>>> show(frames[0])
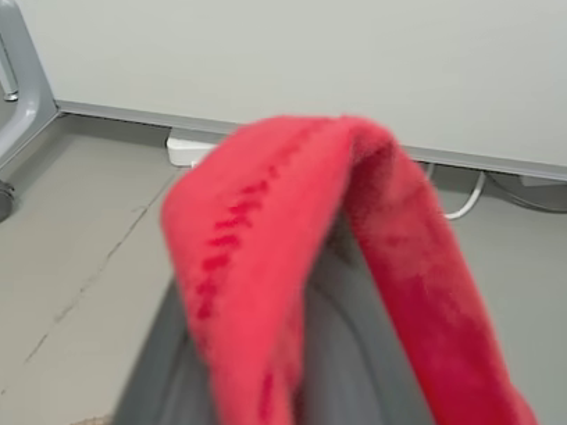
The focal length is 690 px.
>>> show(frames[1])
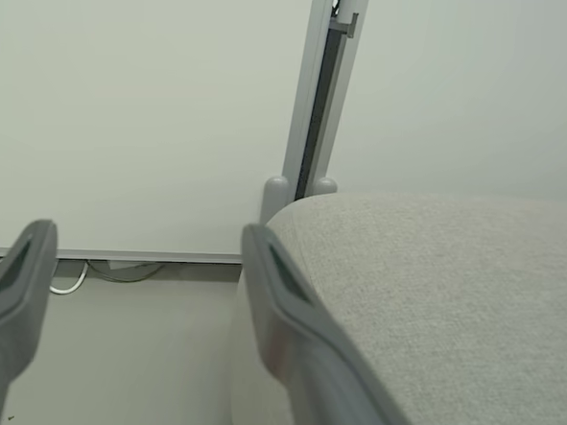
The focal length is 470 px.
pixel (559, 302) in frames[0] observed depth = 28 inches
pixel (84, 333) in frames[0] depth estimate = 30 inches
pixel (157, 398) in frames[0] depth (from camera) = 3 inches
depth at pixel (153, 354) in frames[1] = 29 inches
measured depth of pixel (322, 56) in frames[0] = 29 inches
